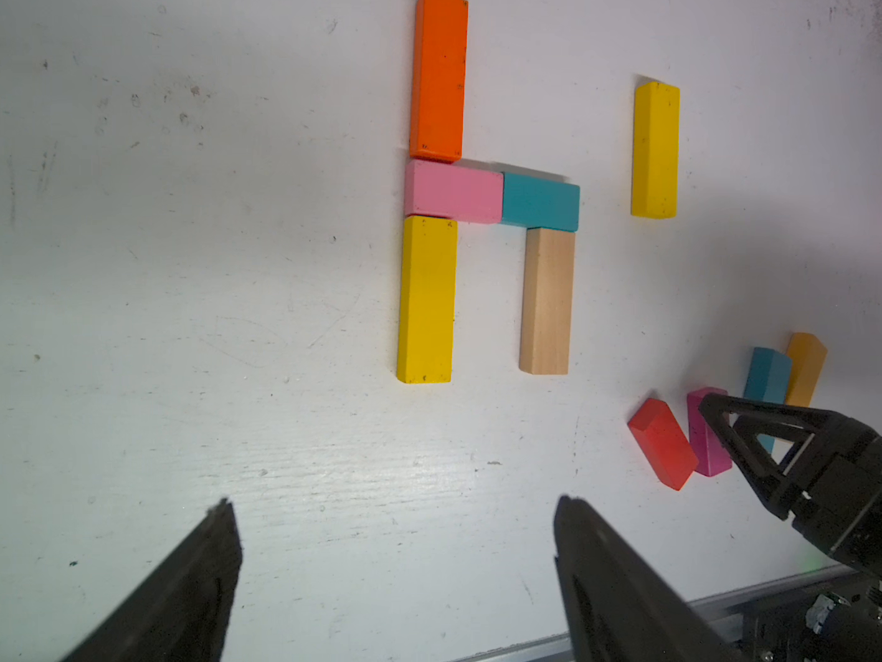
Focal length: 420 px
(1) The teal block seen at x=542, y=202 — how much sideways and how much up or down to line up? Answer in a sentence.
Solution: Go 8.6 cm to the right and 1.2 cm up.
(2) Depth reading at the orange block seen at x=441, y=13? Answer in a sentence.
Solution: I'd estimate 24.1 cm.
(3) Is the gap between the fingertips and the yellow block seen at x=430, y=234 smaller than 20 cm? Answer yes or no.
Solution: yes
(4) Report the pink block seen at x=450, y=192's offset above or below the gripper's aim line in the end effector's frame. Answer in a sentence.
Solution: The TCP, moving up or down in gripper coordinates to center on the pink block seen at x=450, y=192, needs to go 2.4 cm up.
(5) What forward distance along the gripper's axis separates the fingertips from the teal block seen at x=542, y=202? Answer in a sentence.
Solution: The teal block seen at x=542, y=202 is 19.5 cm ahead.
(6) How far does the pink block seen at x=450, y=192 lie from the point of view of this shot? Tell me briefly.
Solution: Roughly 24.2 cm from the viewpoint.
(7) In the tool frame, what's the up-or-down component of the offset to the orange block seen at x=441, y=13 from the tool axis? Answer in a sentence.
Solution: Nudge it 11.0 cm up.
